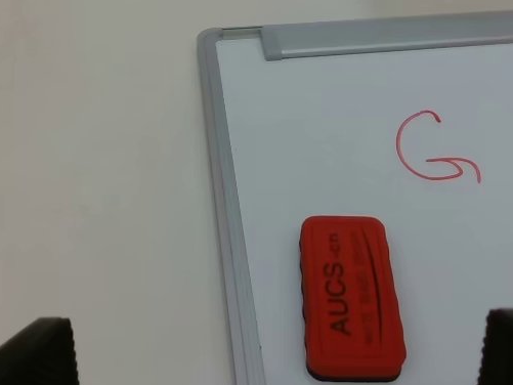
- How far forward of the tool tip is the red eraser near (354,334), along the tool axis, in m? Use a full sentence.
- To be level with the red eraser near (354,334), the gripper must still advance 0.197 meters.
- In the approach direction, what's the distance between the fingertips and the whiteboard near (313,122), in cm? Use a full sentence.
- The forward offset of the whiteboard near (313,122) from the gripper's fingertips along the gripper's axis is 39.2 centimeters.
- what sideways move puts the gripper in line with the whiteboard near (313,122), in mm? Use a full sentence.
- The arm's lateral step to align the jaws with the whiteboard near (313,122) is 43 millimeters right.
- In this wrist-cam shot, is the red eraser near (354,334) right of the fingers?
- Yes
